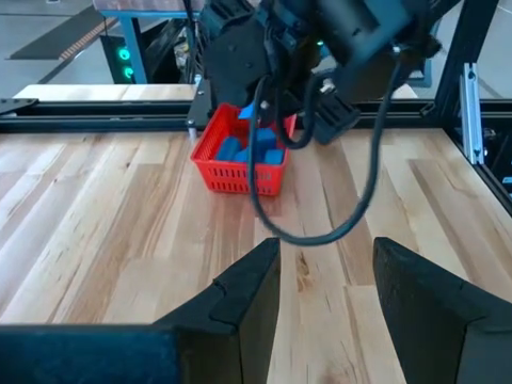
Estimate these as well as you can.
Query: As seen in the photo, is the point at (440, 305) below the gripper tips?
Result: yes
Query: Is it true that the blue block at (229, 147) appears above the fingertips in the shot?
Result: yes
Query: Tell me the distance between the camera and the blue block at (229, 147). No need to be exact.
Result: 474 millimetres
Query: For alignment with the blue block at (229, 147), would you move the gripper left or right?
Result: left
